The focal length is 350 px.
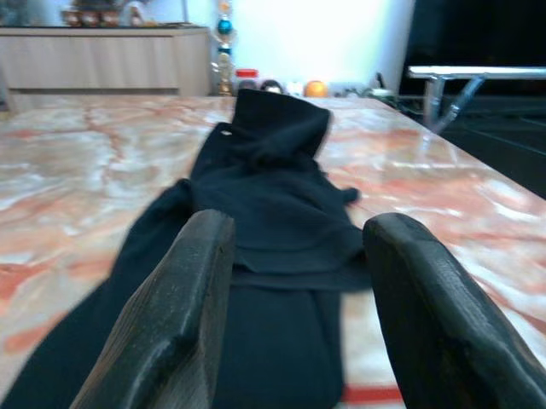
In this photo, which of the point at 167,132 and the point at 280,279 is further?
the point at 167,132

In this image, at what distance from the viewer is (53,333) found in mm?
213

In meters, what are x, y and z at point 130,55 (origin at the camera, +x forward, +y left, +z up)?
(1.032, 0.439, 0.446)

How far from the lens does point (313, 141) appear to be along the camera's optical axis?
38.9cm

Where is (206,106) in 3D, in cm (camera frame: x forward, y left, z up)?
(84.9, 17.1, 24.2)

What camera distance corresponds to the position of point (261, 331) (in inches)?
8.68

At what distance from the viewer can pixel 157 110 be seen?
0.808 meters

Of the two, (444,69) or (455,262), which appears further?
(444,69)

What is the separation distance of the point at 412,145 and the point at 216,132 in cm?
35.1

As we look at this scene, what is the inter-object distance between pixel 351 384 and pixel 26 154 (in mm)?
575

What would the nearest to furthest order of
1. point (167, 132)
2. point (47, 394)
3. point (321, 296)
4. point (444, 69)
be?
1. point (47, 394)
2. point (321, 296)
3. point (167, 132)
4. point (444, 69)

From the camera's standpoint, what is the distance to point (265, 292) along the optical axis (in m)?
0.244

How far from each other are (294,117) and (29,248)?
29.2cm

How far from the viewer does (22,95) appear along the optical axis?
108.5 cm

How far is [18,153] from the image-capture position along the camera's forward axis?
0.538 metres

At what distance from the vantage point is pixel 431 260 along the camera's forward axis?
0.230 ft

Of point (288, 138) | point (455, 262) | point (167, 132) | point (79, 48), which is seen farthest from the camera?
point (79, 48)

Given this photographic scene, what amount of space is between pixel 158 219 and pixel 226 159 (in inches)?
6.19

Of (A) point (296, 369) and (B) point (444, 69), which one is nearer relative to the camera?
(A) point (296, 369)

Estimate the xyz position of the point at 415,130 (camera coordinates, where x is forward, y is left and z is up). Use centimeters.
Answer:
(70.1, -27.9, 15.0)

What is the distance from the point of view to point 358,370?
0.696ft

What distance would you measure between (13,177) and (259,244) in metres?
0.384

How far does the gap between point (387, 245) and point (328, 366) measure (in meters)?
0.148
